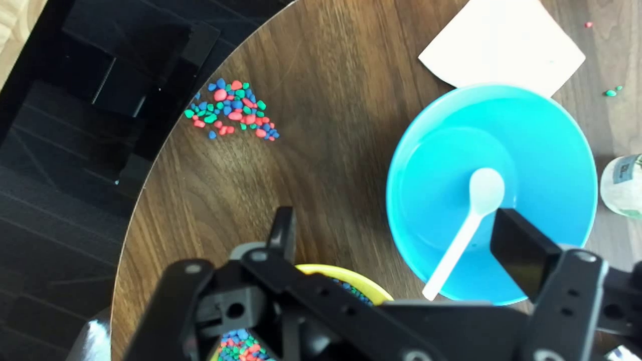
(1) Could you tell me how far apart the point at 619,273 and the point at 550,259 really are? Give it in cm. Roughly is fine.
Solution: Around 2 centimetres.
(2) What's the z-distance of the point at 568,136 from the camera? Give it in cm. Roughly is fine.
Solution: Around 30 centimetres.
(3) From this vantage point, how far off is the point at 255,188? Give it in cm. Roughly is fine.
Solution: Around 33 centimetres.
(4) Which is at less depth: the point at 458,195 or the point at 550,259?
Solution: The point at 550,259.
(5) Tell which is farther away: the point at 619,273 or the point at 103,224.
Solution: The point at 103,224.
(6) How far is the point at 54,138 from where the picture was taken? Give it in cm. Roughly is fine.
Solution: Around 130 centimetres.
